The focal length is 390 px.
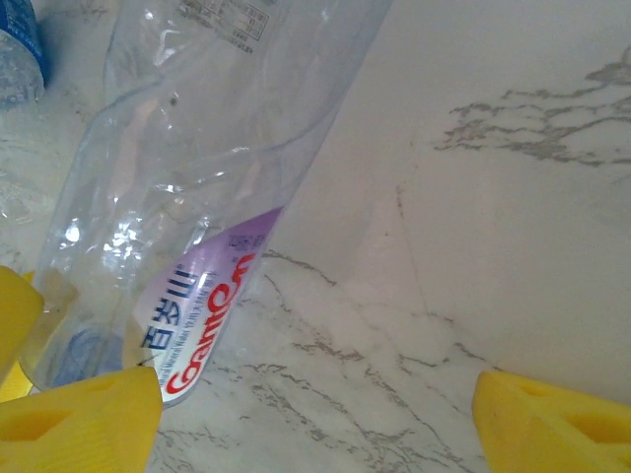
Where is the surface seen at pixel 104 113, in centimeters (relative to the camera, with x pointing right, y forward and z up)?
(-9.8, 17.8, 5.8)

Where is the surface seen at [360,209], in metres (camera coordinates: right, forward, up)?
(0.013, 0.112, 0.009)

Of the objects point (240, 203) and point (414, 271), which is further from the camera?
point (240, 203)

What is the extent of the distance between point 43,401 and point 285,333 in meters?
0.067

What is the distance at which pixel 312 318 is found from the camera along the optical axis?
0.120 metres

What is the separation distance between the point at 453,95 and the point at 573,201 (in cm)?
3.8

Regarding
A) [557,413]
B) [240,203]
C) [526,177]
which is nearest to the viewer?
[557,413]

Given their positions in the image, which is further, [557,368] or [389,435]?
[389,435]

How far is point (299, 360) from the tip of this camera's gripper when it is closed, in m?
0.030

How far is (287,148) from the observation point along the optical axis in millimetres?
125

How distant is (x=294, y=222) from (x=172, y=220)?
0.057m

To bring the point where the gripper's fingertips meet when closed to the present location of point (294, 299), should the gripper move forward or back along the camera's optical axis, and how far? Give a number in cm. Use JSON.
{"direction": "forward", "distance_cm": 3.0}

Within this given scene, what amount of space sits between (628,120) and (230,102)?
11.4cm

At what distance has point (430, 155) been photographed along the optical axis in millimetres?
101

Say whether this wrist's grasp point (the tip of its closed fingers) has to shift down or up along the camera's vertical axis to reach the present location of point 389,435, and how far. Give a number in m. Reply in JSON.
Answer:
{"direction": "down", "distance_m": 0.018}

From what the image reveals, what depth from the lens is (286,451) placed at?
0.125 m

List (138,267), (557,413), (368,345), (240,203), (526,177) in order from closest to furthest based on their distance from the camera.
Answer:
1. (557,413)
2. (526,177)
3. (368,345)
4. (240,203)
5. (138,267)

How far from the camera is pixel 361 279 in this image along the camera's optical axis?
4.39 inches

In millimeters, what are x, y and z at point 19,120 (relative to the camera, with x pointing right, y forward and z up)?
(-172, 223, 69)

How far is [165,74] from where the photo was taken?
15.6cm

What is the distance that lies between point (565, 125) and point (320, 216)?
0.216 feet

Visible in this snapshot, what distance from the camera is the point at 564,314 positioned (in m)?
0.086

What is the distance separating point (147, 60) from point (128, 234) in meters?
0.073

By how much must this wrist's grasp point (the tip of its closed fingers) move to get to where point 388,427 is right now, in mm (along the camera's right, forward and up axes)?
(20, 14, -16)

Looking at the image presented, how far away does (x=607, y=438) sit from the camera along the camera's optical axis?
0.230 feet

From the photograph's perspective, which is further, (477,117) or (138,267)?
(138,267)

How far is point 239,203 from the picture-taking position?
134mm
